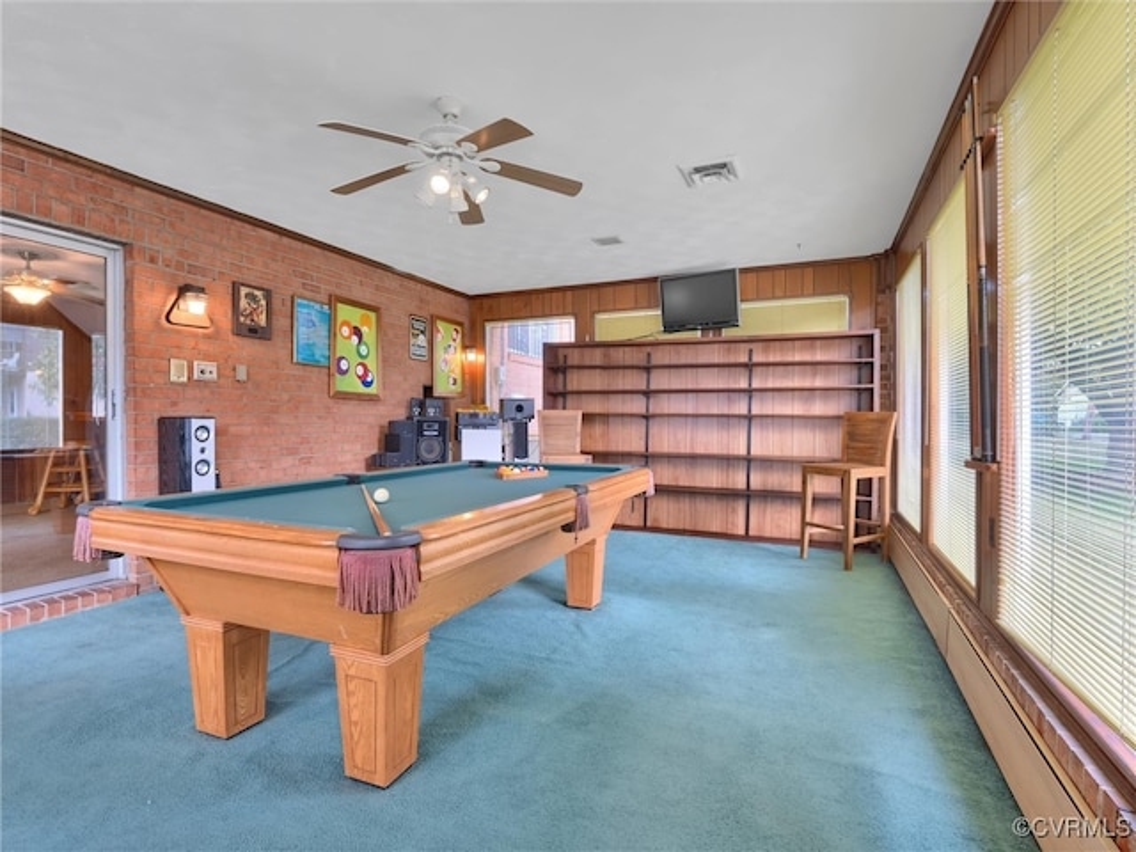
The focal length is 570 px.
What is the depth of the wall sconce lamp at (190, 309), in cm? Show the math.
Endpoints: (164, 317), (210, 317)
Real size ≈ 31.0 cm
Size in the image = 210 - 164 = 46 px
Depth = focal length × real size / size in the image = 570 × 31.0 / 46 = 384.1 cm
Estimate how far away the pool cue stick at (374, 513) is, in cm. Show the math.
Endpoints: (364, 485), (386, 536)
Real size ≈ 16.6 cm
Size in the image = √((386 - 364)² + (536 - 485)²) = 56 px
Depth = focal length × real size / size in the image = 570 × 16.6 / 56 = 169.0 cm
